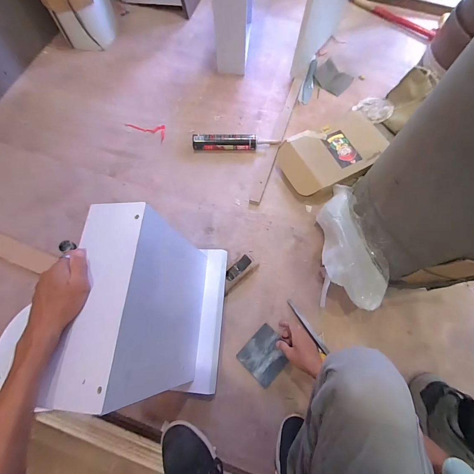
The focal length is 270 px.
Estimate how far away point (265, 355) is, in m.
0.683
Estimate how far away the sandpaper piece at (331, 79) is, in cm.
101.8
